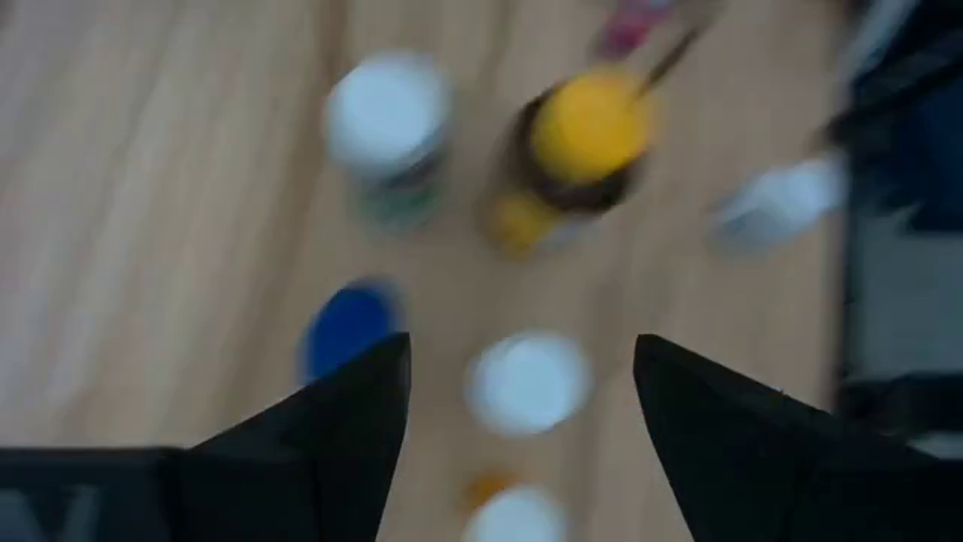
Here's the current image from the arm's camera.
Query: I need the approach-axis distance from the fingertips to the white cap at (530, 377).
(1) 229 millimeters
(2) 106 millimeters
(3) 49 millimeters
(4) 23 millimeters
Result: (2)
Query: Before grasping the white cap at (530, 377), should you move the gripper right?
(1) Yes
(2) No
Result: (1)
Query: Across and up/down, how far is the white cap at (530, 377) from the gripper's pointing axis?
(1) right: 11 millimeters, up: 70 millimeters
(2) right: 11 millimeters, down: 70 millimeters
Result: (2)
